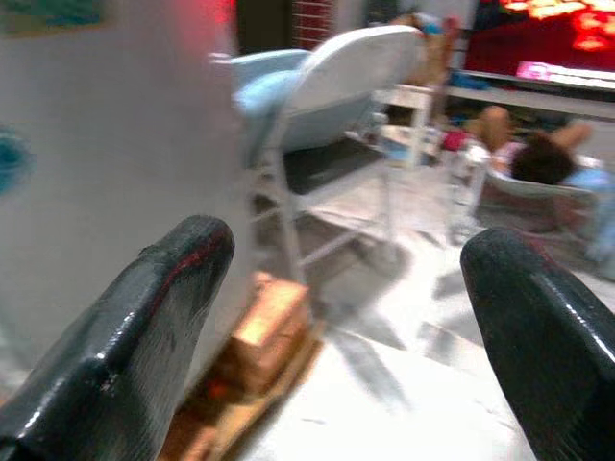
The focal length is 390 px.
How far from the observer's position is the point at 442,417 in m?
0.86

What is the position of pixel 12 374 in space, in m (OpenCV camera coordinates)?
(-0.316, 0.157, 0.414)

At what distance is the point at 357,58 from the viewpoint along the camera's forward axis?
0.81 meters

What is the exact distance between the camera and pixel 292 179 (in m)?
0.94

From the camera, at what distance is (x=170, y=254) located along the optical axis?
0.244 ft

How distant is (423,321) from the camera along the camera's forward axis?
1.08 metres

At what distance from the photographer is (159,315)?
6.5 cm

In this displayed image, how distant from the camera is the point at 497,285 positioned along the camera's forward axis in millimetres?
85

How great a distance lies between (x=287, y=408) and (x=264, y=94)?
683 millimetres

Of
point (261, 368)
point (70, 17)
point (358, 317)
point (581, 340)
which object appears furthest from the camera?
point (358, 317)

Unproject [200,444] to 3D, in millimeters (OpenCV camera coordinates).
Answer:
(-206, 416, 742)

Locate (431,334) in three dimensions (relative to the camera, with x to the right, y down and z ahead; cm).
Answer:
(33.2, 28.7, 103.6)

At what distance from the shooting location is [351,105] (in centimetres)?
96.4

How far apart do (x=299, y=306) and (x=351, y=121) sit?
0.52m

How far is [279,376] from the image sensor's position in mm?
884

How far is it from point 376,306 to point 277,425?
43.4 cm

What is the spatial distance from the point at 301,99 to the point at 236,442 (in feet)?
2.38

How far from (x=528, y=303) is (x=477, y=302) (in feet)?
0.07

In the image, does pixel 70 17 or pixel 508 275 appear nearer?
pixel 508 275

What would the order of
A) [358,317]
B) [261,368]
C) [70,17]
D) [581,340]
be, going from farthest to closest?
1. [358,317]
2. [261,368]
3. [70,17]
4. [581,340]

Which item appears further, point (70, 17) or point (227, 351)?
point (227, 351)

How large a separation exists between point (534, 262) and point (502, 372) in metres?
0.03
